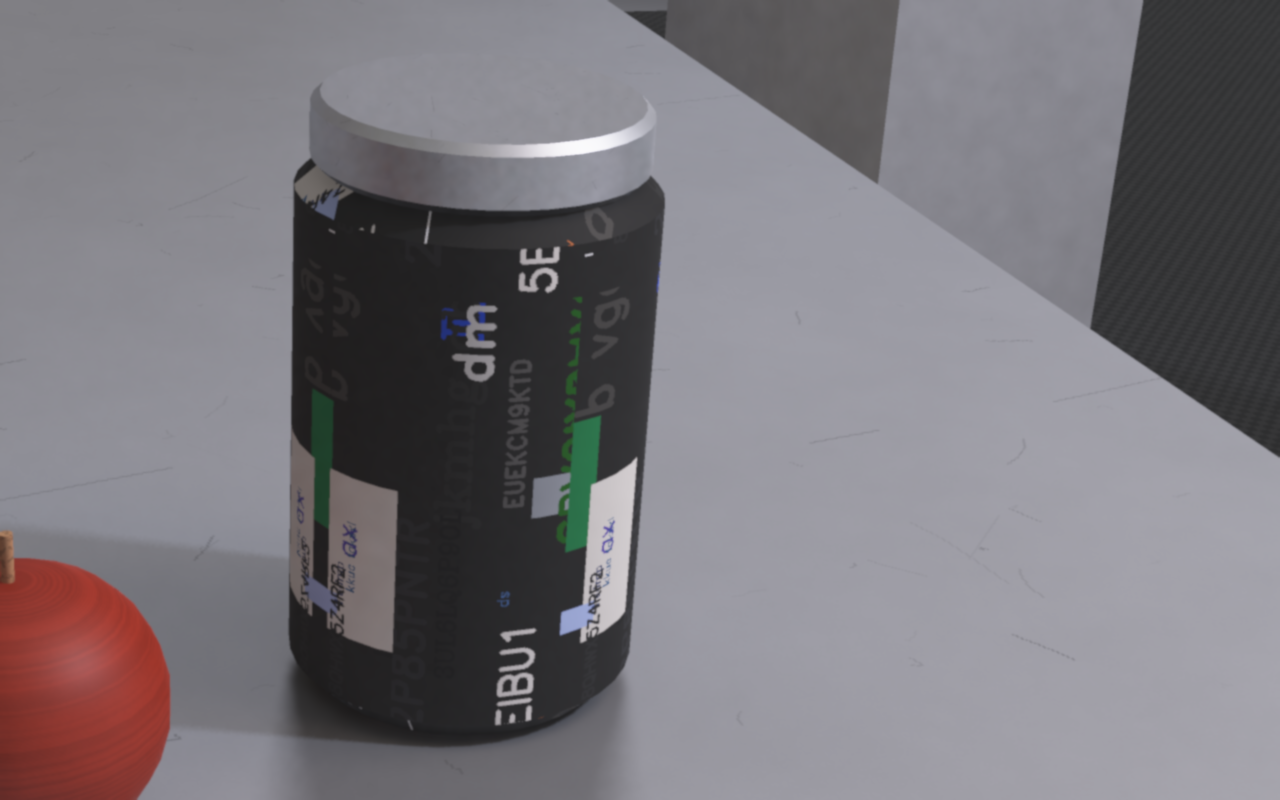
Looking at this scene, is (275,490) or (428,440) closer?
(428,440)

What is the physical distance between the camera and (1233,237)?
12.619 ft

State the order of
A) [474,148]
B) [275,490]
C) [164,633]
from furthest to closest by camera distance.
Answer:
[275,490] > [164,633] > [474,148]

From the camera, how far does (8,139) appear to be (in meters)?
0.865

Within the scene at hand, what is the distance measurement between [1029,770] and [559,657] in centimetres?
10.8

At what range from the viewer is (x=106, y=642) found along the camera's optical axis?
1.400 feet

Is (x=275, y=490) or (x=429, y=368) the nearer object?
(x=429, y=368)

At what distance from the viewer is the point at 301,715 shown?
499mm

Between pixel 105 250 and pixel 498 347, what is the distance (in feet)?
1.132

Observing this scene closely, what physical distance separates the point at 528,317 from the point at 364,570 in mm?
69

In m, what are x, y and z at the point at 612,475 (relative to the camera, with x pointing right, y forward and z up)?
(-0.006, 0.483, -0.016)

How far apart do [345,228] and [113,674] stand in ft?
0.327

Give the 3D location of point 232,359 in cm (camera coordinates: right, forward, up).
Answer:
(-12.4, 68.2, 1.2)

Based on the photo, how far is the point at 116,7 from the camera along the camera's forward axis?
1.064 meters

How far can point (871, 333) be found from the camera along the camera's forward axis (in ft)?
2.430

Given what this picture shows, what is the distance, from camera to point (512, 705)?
489 millimetres

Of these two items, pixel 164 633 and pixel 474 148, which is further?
pixel 164 633

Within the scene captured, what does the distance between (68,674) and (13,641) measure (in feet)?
0.039

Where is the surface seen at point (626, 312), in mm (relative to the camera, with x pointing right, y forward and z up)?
(-3, 468, 18)

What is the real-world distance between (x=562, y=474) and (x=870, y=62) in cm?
214.0

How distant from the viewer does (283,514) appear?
1.932ft

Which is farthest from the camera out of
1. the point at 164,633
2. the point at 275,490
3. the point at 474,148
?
the point at 275,490

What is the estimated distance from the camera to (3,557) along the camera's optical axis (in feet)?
1.401
